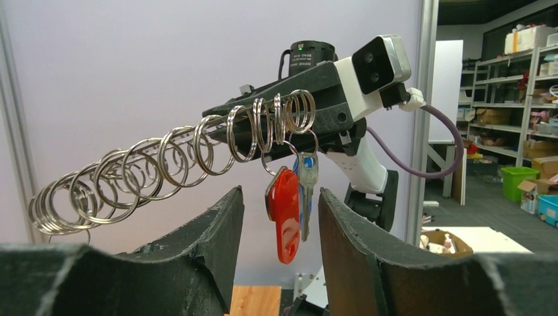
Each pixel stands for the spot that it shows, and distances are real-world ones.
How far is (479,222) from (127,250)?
3371mm

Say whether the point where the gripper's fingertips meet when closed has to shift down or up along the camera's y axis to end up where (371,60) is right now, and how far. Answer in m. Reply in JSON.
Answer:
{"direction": "up", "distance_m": 0.105}

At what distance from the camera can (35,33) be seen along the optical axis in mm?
694

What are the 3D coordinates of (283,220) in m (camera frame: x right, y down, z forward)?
(0.000, 0.029, 0.137)

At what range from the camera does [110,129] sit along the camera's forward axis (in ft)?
2.404

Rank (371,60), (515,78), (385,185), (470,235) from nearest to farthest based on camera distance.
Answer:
1. (371,60)
2. (385,185)
3. (470,235)
4. (515,78)

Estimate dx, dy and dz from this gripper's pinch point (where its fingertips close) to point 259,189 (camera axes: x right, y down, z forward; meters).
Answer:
(-0.062, 0.058, 0.588)

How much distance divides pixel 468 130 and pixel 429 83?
5.323 metres

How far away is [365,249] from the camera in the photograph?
7.4cm

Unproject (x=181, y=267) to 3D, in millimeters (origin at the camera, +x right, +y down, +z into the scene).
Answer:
(-20, 21, 57)

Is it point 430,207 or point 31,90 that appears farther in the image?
point 430,207

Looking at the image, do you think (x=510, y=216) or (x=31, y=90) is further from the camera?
(x=510, y=216)

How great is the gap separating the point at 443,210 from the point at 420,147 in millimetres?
3168

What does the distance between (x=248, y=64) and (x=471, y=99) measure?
219.05 inches

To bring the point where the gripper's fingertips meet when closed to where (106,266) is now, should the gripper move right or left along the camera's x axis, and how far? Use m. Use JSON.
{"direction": "left", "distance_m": 0.022}

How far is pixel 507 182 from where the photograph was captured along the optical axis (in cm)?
371.5

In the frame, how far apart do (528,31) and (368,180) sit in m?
4.923

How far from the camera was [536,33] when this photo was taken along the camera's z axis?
3.728 meters

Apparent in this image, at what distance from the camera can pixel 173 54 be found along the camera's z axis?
68.5cm

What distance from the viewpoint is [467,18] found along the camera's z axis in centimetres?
486.3

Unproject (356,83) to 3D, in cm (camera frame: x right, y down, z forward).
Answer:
(6.8, -7.2, 26.6)

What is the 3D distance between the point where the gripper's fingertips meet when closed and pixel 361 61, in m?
0.168

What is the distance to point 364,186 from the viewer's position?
0.530m

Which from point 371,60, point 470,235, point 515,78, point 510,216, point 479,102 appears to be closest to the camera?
point 371,60

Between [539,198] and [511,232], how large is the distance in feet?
2.586

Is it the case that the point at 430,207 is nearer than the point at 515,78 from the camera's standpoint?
Yes

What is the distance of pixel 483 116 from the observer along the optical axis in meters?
4.815
